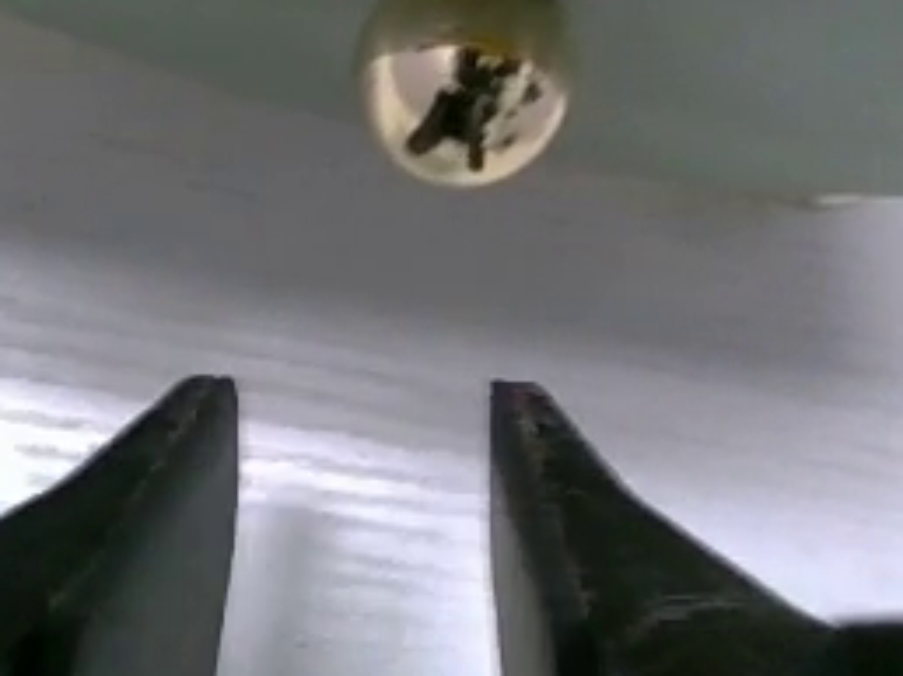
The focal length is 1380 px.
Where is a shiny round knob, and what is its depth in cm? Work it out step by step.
Location: (460, 57)
Edges: (362, 80), (565, 80)
Size in pixels = 565 − 362 = 203 px
Physical size ≈ 2.0 cm
Distance = focal length × physical size / size in pixels = 1380 × 2.0 / 203 = 13.6 cm
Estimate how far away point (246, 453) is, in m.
0.18
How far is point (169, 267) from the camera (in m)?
0.19
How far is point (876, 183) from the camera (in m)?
0.17
